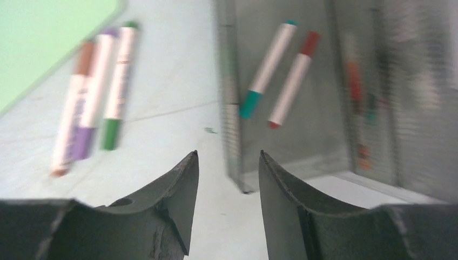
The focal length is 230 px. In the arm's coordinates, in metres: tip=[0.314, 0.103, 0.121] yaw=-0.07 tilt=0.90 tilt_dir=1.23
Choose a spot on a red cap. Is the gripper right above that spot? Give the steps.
Red cap: at (309, 47)
Where the gripper would land: (196, 142)
Gap right in the image ~ 0.136 m
Gap up in the image ~ 0.114 m
Image right, in the arm's axes = (cos(yaw), sin(yaw)) = (cos(-0.07), sin(-0.07)) = (0.998, -0.070)
Image up, in the arm's axes = (-sin(yaw), cos(yaw)) = (0.070, 0.998)
Move = gap right * image right + gap up * image up = 0.136 * (0.998, -0.070) + 0.114 * (0.070, 0.998) = (0.144, 0.104) m
New position = tip + move = (0.314, 0.103) + (0.144, 0.104) = (0.458, 0.207) m
Distance to move = sqrt(0.144**2 + 0.104**2) = 0.178 m
Lined up (within 0.02 m)? 0.178 >= 0.02, so no
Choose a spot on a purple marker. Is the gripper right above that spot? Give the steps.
Purple marker: at (105, 38)
Where the gripper would land: (196, 142)
Gap right in the image ~ -0.087 m
Gap up in the image ~ 0.098 m
Image right, in the arm's axes = (cos(yaw), sin(yaw)) = (cos(-0.07), sin(-0.07)) = (0.998, -0.070)
Image up, in the arm's axes = (-sin(yaw), cos(yaw)) = (0.070, 0.998)
Move = gap right * image right + gap up * image up = -0.087 * (0.998, -0.070) + 0.098 * (0.070, 0.998) = (-0.080, 0.104) m
New position = tip + move = (0.314, 0.103) + (-0.080, 0.104) = (0.234, 0.207) m
Distance to move = sqrt((-0.080)**2 + 0.104**2) = 0.131 m
Lined up (within 0.02 m)? 0.131 >= 0.02, so no
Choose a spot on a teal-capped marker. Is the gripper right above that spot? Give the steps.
Teal-capped marker: at (287, 30)
Where the gripper would land: (196, 142)
Gap right in the image ~ 0.096 m
Gap up in the image ~ 0.125 m
Image right, in the arm's axes = (cos(yaw), sin(yaw)) = (cos(-0.07), sin(-0.07)) = (0.998, -0.070)
Image up, in the arm's axes = (-sin(yaw), cos(yaw)) = (0.070, 0.998)
Move = gap right * image right + gap up * image up = 0.096 * (0.998, -0.070) + 0.125 * (0.070, 0.998) = (0.105, 0.118) m
New position = tip + move = (0.314, 0.103) + (0.105, 0.118) = (0.419, 0.221) m
Distance to move = sqrt(0.105**2 + 0.118**2) = 0.158 m
Lined up (within 0.02 m)? 0.158 >= 0.02, so no
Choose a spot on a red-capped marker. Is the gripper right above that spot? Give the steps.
Red-capped marker: at (302, 60)
Where the gripper would land: (196, 142)
Gap right in the image ~ 0.127 m
Gap up in the image ~ 0.096 m
Image right, in the arm's axes = (cos(yaw), sin(yaw)) = (cos(-0.07), sin(-0.07)) = (0.998, -0.070)
Image up, in the arm's axes = (-sin(yaw), cos(yaw)) = (0.070, 0.998)
Move = gap right * image right + gap up * image up = 0.127 * (0.998, -0.070) + 0.096 * (0.070, 0.998) = (0.133, 0.087) m
New position = tip + move = (0.314, 0.103) + (0.133, 0.087) = (0.447, 0.190) m
Distance to move = sqrt(0.133**2 + 0.087**2) = 0.159 m
Lined up (within 0.02 m)? 0.159 >= 0.02, so no
